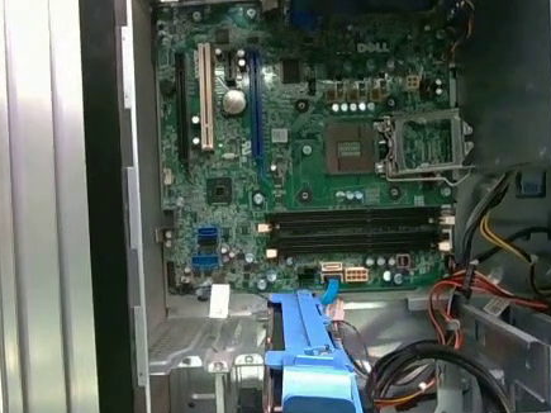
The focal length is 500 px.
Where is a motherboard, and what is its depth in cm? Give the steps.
Pixel: (313, 150)
Endpoints: (161, 149), (464, 143)
Apparent span = sqrt((464 - 161)^2 + (149 - 143)^2) = 303 px
Actual span: about 24.6 cm
Depth = focal length * actual span / apparent span = 500 * 24.6 / 303 = 40.6 cm
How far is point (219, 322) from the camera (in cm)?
40.2
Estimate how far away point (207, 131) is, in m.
0.407
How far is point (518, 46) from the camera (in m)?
0.314
